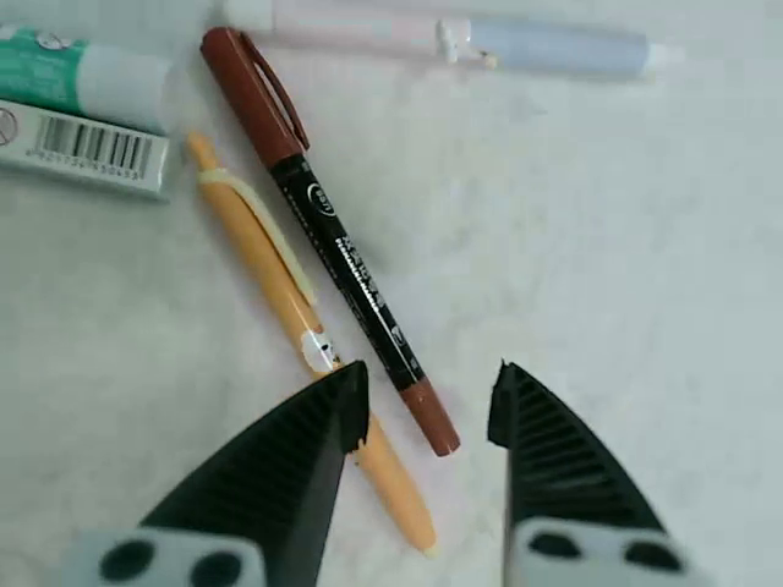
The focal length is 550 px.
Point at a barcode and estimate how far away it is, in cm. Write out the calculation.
Pixel: (86, 122)
Edges: (89, 164), (97, 127)
Apparent size = √((97 - 89)² + (164 - 127)²) = 38 px
True size ≈ 1.1 cm
Distance = focal length · true size / apparent size = 550 · 1.1 / 38 = 15.9 cm
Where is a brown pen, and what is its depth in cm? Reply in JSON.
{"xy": [332, 257], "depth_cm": 17.4}
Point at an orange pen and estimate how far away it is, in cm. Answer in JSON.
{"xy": [295, 318], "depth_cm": 17.3}
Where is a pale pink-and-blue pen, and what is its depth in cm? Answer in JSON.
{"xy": [489, 42], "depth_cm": 18.8}
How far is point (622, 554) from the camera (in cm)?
7.4
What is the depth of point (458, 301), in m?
0.186
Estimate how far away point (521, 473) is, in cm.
9.6
